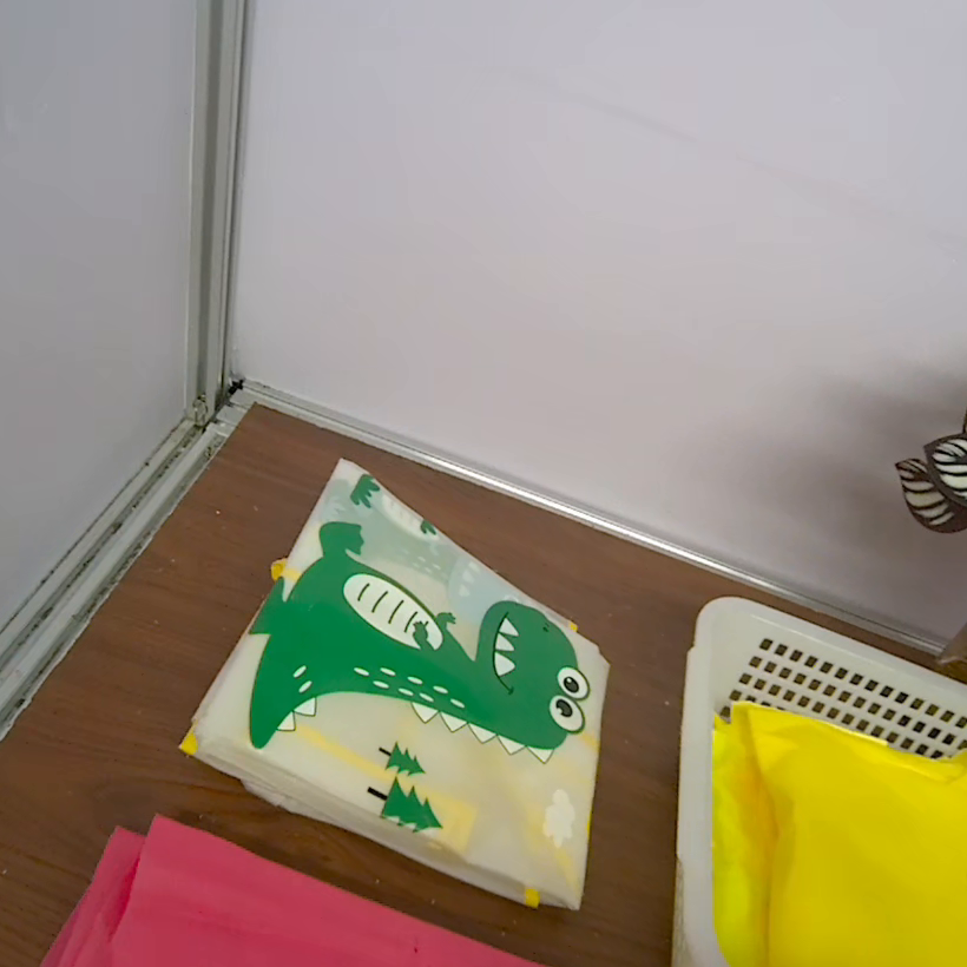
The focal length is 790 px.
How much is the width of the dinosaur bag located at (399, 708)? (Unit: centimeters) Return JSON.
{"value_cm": 22.3}

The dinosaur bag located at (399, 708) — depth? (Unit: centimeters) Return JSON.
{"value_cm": 46.4}

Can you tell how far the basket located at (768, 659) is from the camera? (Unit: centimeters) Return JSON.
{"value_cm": 54.0}

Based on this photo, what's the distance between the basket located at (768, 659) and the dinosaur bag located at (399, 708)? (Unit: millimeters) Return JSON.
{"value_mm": 259}

